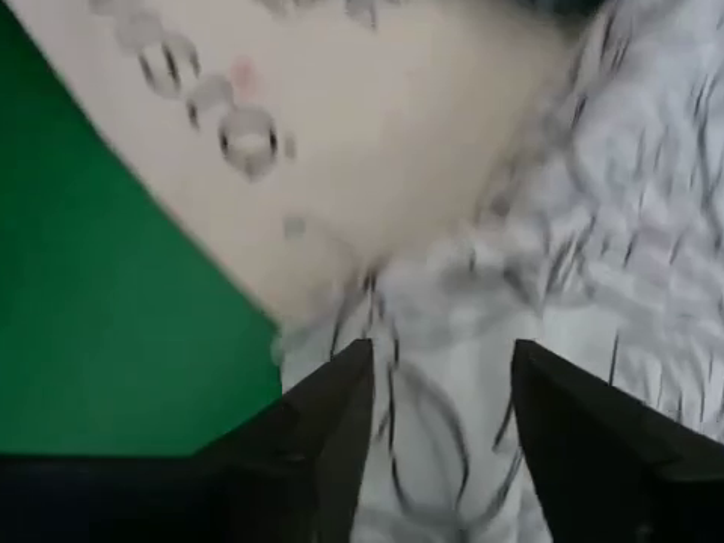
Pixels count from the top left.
(1) Calculate the distance from the surface at (426, 222) to the surface at (230, 447). [inches] Roughly is fine. Use a full sentence.
Solution: Going straight from the surface at (426, 222) to the surface at (230, 447) covers 5 inches.
(2) What depth does the camera see the surface at (38, 314) at in inches? Roughly is fine. Use a full sentence.
Solution: The depth of the surface at (38, 314) is 6 inches.
(3) What depth does the camera see the surface at (49, 46) at in inches? Roughly is fine. Use a full sentence.
Solution: From where the picture was taken, the surface at (49, 46) is about 6 inches away.
(4) What distance is the surface at (426, 222) from the camera at in inches? Roughly is fine. Use a full sentence.
Solution: The surface at (426, 222) lies at roughly 7 inches from the camera.
(5) In this image, which is closer: the surface at (486, 121) or the surface at (230, 447)? Use a full sentence.
Solution: Between the surface at (486, 121) and the surface at (230, 447), the one more in the foreground is the surface at (230, 447).
(6) How far do you reckon the surface at (49, 46) is from the surface at (486, 121) in inches? Roughly is fine. Use a full sentence.
Solution: The real-world distance between the surface at (49, 46) and the surface at (486, 121) is approximately 6 inches.
(7) How far is the surface at (312, 338) from the surface at (291, 136) in inches? Roughly is fine. Use a full sentence.
Solution: The distance separating the surface at (312, 338) and the surface at (291, 136) is roughly 3 inches.
(8) Estimate how far from the lens the surface at (312, 338) is. [inches] Roughly is fine. Use a full sentence.
Solution: Along the camera's viewing axis, the surface at (312, 338) is 6 inches out.
